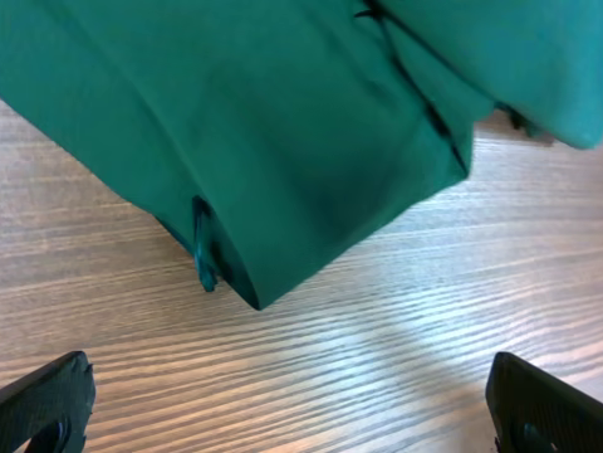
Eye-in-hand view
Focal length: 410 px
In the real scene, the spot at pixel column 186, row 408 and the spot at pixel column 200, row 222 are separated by 4.5 inches, point to point.
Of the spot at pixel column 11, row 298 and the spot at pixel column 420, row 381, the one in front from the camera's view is the spot at pixel column 11, row 298.
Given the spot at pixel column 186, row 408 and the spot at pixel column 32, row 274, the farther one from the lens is the spot at pixel column 186, row 408.
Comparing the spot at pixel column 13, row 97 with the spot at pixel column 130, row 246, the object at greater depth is the spot at pixel column 130, row 246.
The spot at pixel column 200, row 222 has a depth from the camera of 8.2 inches.
